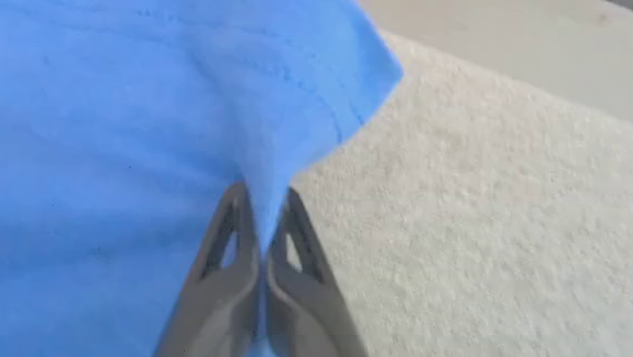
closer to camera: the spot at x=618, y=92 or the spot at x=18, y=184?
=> spot at x=18, y=184
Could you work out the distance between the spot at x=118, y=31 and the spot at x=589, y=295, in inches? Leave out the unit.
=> 7.1
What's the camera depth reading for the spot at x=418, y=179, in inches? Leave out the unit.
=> 7.7
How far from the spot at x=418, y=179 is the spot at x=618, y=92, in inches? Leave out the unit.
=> 20.5
